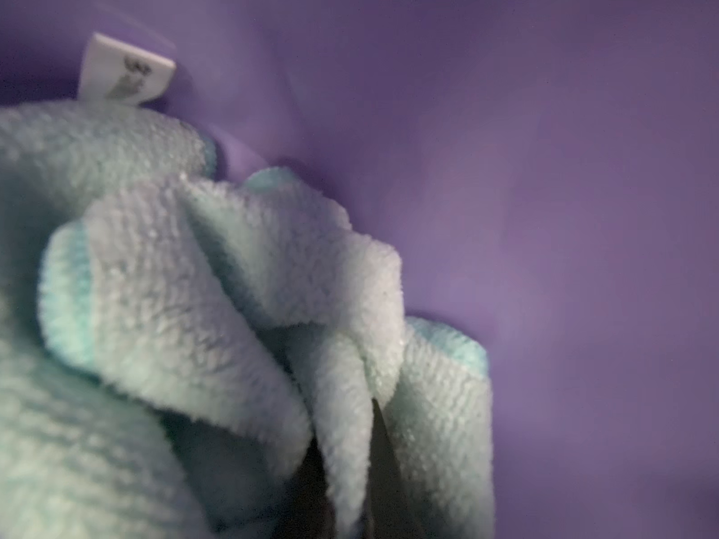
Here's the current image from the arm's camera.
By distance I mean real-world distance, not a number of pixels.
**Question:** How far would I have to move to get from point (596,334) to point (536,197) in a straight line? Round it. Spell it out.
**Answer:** four centimetres

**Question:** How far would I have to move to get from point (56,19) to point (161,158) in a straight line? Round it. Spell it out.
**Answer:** three centimetres

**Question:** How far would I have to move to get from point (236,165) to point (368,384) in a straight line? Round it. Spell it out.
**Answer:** seven centimetres

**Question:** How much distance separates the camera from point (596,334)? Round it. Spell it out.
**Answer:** eight centimetres

